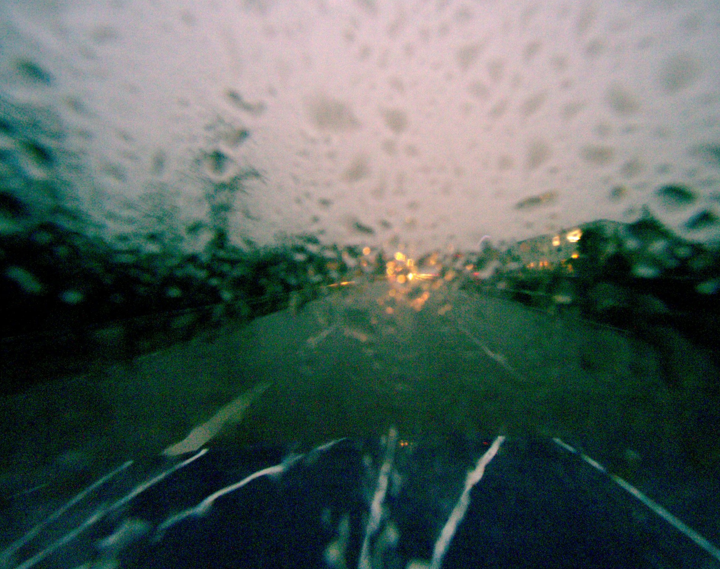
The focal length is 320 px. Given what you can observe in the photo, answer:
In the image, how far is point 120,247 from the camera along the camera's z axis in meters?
48.0

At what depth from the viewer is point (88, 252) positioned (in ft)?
59.8

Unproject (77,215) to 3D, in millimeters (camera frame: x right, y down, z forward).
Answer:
(-29425, -7345, 36976)

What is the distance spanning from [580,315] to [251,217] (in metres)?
24.8

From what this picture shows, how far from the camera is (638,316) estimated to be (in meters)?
8.65

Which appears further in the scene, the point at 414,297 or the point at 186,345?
the point at 414,297

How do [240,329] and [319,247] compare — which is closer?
[240,329]

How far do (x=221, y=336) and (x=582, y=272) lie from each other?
37536 mm

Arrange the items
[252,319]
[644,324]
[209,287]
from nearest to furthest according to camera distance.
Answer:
[644,324] < [252,319] < [209,287]

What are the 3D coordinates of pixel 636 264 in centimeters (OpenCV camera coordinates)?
(2487, -178, 2587)

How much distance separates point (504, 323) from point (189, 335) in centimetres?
1015

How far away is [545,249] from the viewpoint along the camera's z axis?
73546mm

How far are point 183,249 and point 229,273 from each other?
143 ft

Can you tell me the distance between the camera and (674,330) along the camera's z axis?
672 centimetres

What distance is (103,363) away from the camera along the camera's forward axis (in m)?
7.87

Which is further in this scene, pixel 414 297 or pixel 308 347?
pixel 414 297

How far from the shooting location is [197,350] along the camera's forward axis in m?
8.35

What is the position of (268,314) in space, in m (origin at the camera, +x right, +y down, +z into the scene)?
(-4.29, 1.44, 15.99)

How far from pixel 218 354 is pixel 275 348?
3.97 feet

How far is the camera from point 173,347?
9246 mm

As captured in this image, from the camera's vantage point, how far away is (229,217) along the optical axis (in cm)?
2831

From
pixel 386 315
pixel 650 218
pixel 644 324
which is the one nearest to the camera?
pixel 644 324

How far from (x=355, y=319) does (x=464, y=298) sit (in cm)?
999
